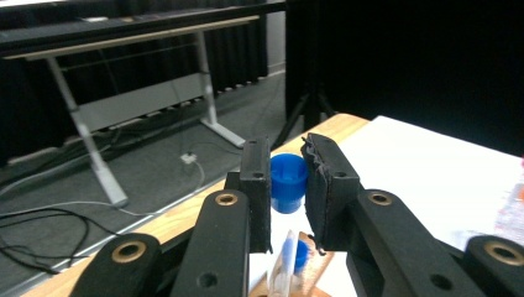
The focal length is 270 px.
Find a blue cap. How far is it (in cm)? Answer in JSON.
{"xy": [288, 163], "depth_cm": 9.1}
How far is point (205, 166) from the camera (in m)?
1.515
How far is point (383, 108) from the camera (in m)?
1.172
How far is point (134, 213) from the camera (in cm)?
123.9
